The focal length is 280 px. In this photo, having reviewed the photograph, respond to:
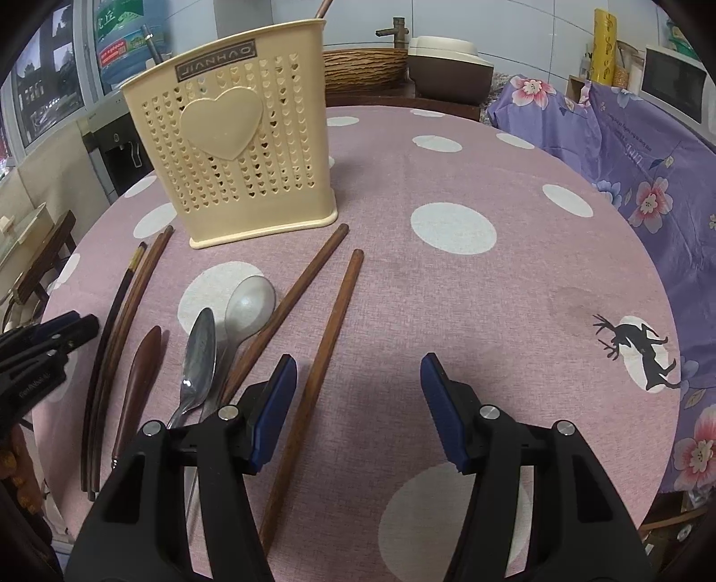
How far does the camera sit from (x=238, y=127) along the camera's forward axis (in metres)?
0.140

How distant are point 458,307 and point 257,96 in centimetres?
17.6

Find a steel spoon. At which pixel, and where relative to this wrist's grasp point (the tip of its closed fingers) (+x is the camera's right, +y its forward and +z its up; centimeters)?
[199,353], offset (-8.1, -0.9, 0.4)

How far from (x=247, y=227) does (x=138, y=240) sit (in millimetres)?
157

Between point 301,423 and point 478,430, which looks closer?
point 478,430

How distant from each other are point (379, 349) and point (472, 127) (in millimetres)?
458

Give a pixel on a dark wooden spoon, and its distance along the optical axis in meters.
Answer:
(140, 372), 0.121 meters

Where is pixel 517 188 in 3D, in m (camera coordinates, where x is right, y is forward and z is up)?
(0.176, 0.254, 0.112)

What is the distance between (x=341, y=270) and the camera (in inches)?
7.11

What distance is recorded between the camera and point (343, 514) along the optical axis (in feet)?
0.288

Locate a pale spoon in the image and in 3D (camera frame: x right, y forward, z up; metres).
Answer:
(248, 309), at (-0.064, 0.151, -0.011)

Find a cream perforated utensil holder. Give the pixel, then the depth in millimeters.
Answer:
(237, 151), 154 millimeters

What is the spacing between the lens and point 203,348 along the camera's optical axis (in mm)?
121

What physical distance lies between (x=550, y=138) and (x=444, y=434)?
77.0 cm

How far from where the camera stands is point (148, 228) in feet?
0.794

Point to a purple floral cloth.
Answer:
(627,147)

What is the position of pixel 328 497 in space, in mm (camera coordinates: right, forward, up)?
(-13, 93, -90)

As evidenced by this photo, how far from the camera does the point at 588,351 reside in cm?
12.7

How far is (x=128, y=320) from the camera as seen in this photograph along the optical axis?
157mm

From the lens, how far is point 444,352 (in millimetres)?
138

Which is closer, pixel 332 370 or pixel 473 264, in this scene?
pixel 332 370

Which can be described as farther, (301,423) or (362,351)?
(362,351)
